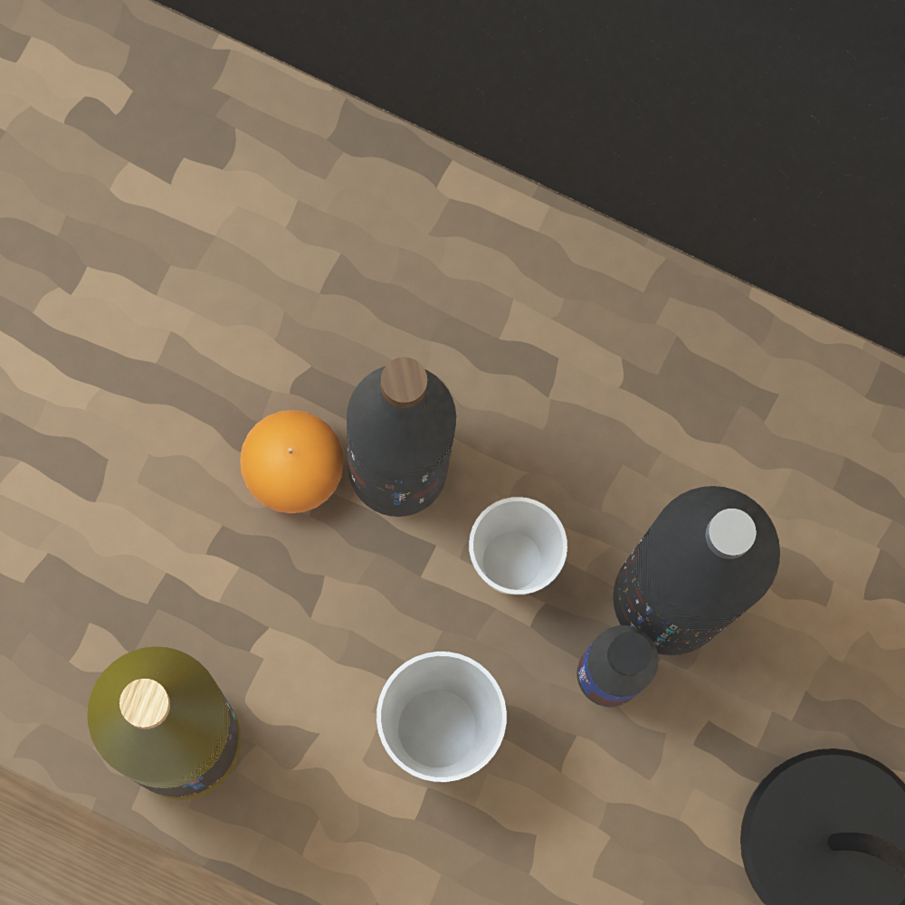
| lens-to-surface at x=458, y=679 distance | 1.73 meters |
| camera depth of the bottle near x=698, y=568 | 1.53 meters |
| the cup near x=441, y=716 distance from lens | 1.77 meters |
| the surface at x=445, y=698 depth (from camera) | 1.77 meters |
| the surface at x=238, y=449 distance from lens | 1.81 meters |
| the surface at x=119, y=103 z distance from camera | 1.86 meters |
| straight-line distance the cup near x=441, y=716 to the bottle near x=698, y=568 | 0.32 meters |
